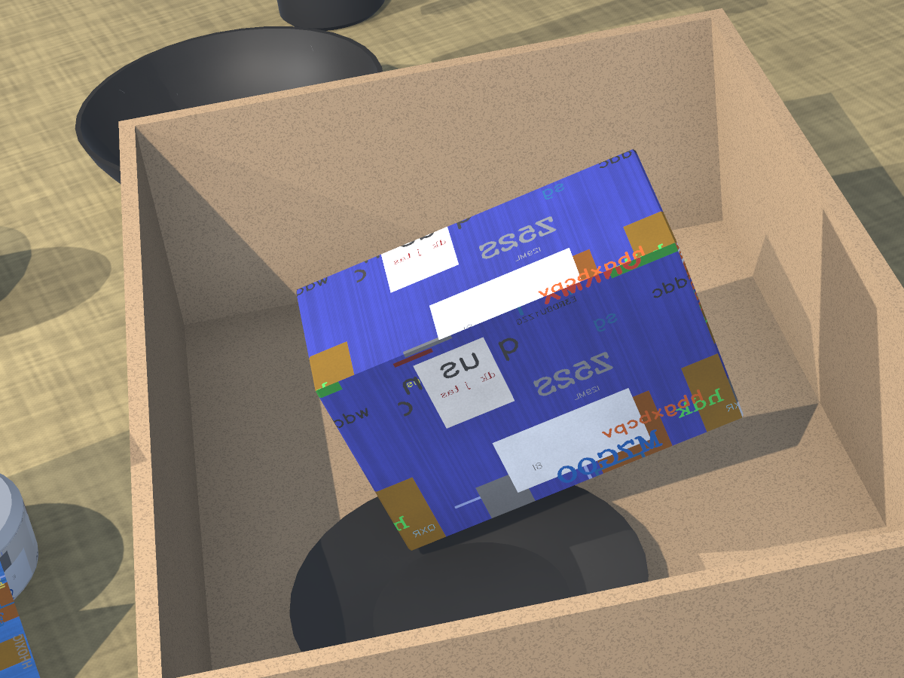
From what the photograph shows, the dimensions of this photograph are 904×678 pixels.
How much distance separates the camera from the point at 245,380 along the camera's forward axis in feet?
3.168

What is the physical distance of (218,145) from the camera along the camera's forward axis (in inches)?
37.77

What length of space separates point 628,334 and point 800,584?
0.529 ft

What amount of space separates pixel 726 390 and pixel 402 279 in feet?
0.457

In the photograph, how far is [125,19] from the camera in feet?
4.381

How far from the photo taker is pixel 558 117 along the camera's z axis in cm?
98.0

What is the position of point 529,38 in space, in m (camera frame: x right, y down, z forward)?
(0.049, -0.188, 1.235)

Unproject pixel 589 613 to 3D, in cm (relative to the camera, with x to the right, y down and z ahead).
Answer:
(4.4, 8.8, 63.4)

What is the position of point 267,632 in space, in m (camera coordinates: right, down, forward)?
(-0.076, 0.121, 0.816)

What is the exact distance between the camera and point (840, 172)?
105.9 cm

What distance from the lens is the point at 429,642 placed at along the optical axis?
63.0 cm

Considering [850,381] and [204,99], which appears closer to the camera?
[850,381]

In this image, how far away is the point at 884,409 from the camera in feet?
2.584

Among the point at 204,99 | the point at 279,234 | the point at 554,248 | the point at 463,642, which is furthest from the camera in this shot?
the point at 204,99

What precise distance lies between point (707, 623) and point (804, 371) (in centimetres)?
29.1

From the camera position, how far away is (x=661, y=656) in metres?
0.649

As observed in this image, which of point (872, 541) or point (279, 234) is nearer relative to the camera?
point (872, 541)

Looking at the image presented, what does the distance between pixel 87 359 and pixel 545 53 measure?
27.9cm

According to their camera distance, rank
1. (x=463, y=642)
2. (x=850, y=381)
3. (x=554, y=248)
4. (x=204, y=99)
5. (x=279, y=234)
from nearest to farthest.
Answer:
(x=463, y=642)
(x=554, y=248)
(x=850, y=381)
(x=279, y=234)
(x=204, y=99)

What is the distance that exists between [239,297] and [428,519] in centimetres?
23.7

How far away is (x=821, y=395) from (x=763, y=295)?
0.093 m

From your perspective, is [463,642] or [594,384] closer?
[463,642]

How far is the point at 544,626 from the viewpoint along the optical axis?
634 mm
